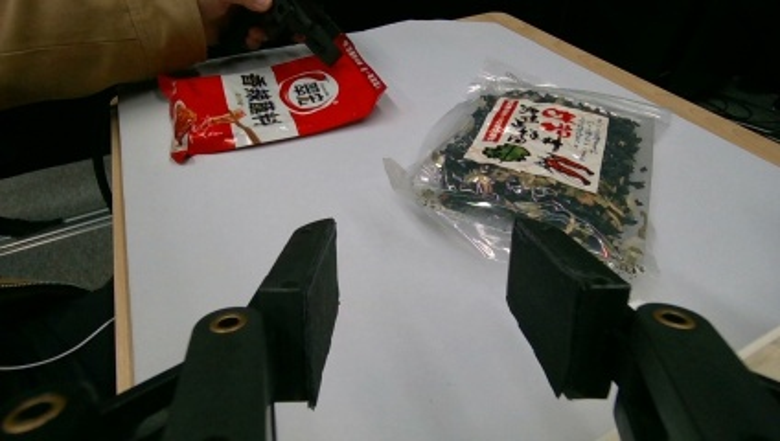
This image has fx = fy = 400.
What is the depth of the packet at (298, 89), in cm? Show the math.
True span: about 20.4 cm
Edges: (172, 119), (373, 73)
Span in the image = sqrt((373 - 172)^2 + (119 - 73)^2) = 206 px
Depth = focal length * true span / span in the image = 400 * 20.4 / 206 = 39.6 cm
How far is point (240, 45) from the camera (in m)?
0.47
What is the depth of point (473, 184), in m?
0.30
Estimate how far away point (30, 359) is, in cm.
30.4
